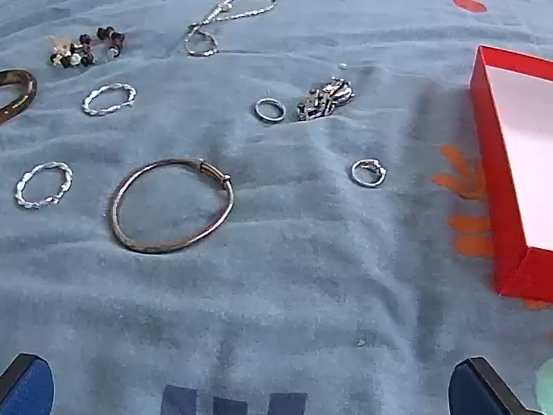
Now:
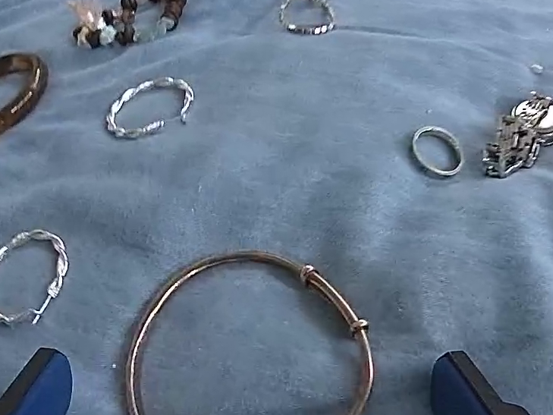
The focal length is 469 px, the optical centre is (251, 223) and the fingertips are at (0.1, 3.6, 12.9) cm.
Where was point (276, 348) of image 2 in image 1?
[187, 195]
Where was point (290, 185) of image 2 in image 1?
[192, 129]
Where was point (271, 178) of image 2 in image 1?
[182, 126]
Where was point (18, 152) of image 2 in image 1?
[26, 126]
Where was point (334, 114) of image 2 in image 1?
[215, 95]
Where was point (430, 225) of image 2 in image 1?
[262, 139]
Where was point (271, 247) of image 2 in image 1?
[182, 156]
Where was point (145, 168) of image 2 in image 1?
[112, 127]
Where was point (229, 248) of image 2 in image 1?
[161, 157]
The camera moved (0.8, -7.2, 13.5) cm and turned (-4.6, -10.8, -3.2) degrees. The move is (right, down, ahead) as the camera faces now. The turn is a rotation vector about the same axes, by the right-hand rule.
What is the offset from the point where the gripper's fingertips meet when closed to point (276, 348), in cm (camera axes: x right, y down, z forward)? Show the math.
In image 1: (187, 195)
Lens distortion: small
Corrected for the turn = (187, 195) rotated by (4.6, 10.8, 3.2) degrees = (278, 156)
Shift in y = 156 − 348 = -192 px
Pixels from centre = 156 − 223 = -67 px
Depth = (focal length × move down − pixels from centre × move ahead) ÷ shift = (469 × (-7.2) − (-67) × 13.5) ÷ (-192) = (-3376.8 − (-904.5)) ÷ (-192) = -2472.3 ÷ (-192) = 12.9 cm
Right of the camera = (x − centre x) × depth ÷ focal length = (276 − 251) × 12.9 ÷ 469 = 0.7 cm
Down from the camera = (y − centre y) × depth ÷ focal length = (348 − 223) × 12.9 ÷ 469 = 3.4 cm
From the fingertips = (right, down, depth) − fingertips = (0.7, 3.4, 12.9) − (0.1, 3.6, 12.9) = (0.6, -0.2, 0.0) cm
Would closing now pinch that exact spot? yes
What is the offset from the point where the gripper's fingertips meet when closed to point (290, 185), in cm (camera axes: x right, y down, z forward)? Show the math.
In image 1: (192, 129)
Lens distortion: small
Corrected for the turn = (192, 129) rotated by (4.6, 10.8, 3.2) degrees = (287, 89)
Shift in y = 89 − 185 = -96 px
Pixels from centre = 89 − 223 = -134 px
Depth = (focal length × move down − pixels from centre × move ahead) ÷ shift = (469 × (-7.2) − (-134) × 13.5) ÷ (-96) = (-3376.8 − (-1809)) ÷ (-96) = -1567.8 ÷ (-96) = 16.3 cm
Right of the camera = (x − centre x) × depth ÷ focal length = (290 − 251) × 16.3 ÷ 469 = 1.4 cm
Down from the camera = (y − centre y) × depth ÷ focal length = (185 − 223) × 16.3 ÷ 469 = -1.3 cm
From the fingertips = (right, down, depth) − fingertips = (1.4, -1.3, 16.3) − (0.1, 3.6, 12.9) = (1.3, -4.9, 3.4) cm
Would closing now pinch that exact spot? no
